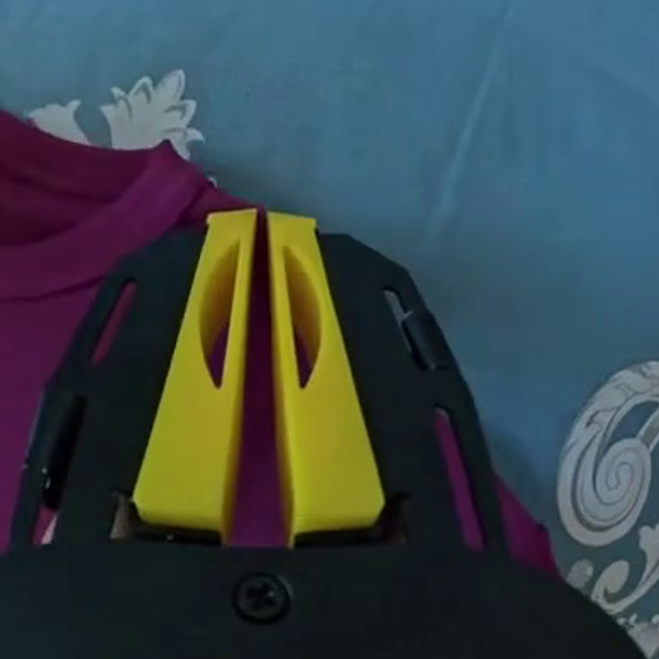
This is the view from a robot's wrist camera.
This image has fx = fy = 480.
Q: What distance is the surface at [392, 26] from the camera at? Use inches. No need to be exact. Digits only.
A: 13
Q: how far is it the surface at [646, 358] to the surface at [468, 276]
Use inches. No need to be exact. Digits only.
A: 7
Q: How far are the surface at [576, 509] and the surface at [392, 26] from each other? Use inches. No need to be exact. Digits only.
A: 16
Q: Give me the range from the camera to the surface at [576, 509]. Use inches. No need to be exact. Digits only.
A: 13
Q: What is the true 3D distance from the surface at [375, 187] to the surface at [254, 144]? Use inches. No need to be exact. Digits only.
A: 4
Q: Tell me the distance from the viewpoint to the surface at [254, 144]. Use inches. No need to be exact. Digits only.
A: 13
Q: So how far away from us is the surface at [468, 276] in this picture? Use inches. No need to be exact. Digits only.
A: 13
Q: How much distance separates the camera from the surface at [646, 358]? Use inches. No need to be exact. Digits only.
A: 14
